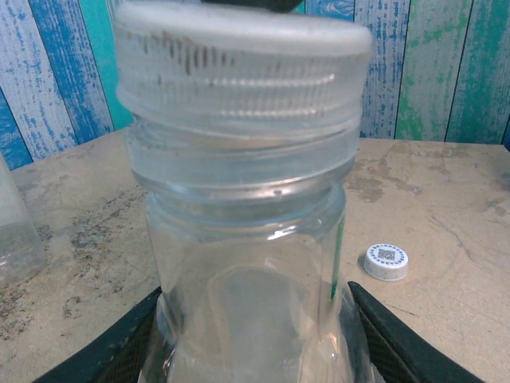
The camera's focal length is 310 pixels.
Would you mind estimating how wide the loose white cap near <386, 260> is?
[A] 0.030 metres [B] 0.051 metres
A
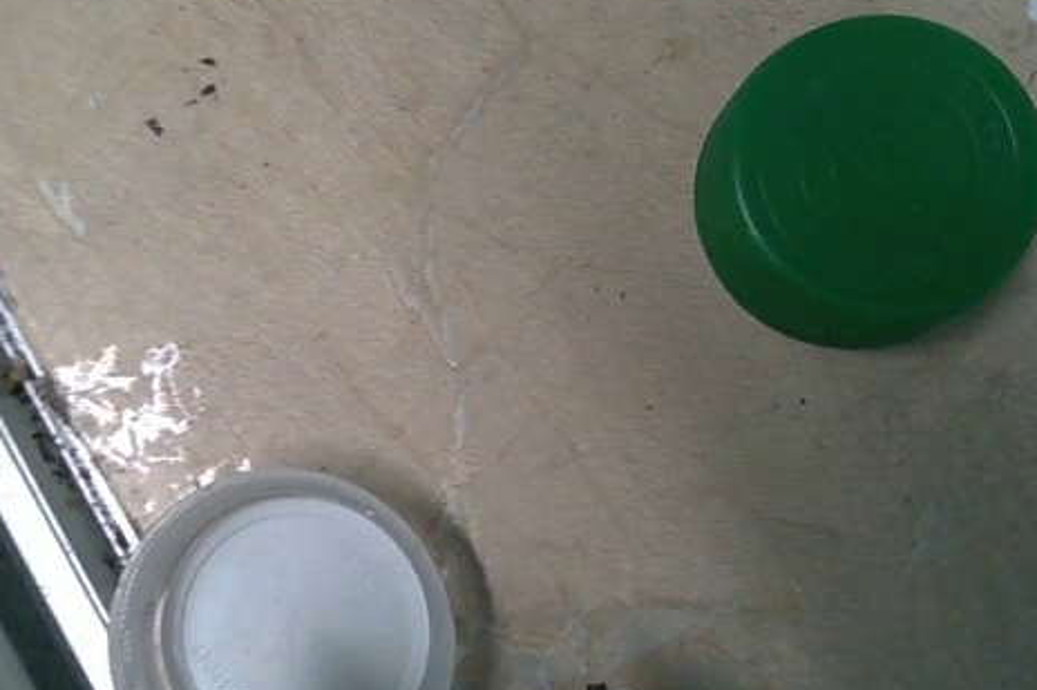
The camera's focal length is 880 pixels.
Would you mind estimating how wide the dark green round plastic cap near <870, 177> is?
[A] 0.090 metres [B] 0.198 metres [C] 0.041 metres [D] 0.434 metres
C
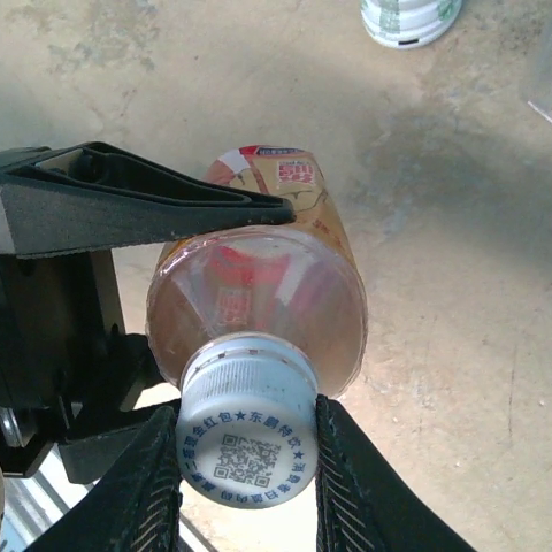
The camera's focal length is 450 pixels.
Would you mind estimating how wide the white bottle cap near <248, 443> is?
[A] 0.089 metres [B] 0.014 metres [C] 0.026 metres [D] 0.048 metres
C
